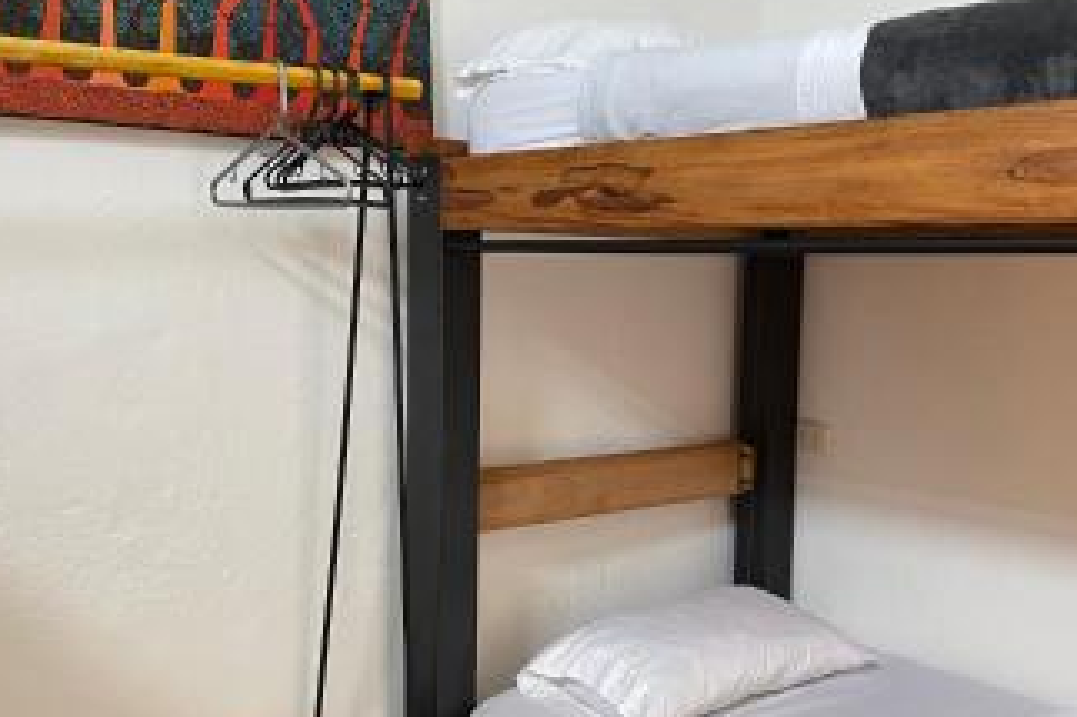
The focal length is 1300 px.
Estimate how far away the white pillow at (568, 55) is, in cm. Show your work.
Opposite edges: (453, 77), (681, 35)
Real size ≈ 37.3 cm
Size in the image = √((681 - 453)² + (77 - 35)²) = 232 px
Distance = focal length × real size / size in the image = 1300 × 37.3 / 232 = 209.0 cm
